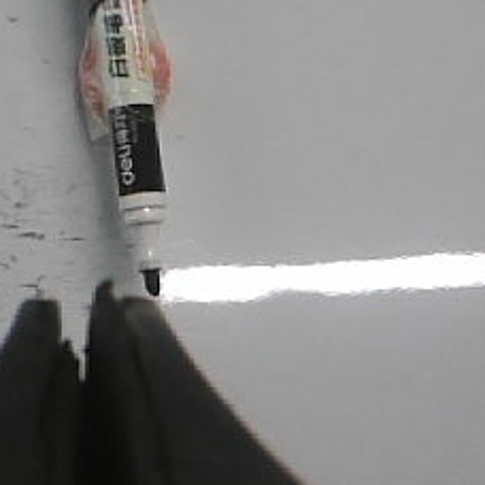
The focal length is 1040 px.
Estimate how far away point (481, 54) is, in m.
0.349
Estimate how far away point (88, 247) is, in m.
0.337
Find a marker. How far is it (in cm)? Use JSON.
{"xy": [126, 71], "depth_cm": 32.2}
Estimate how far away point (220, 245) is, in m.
0.337
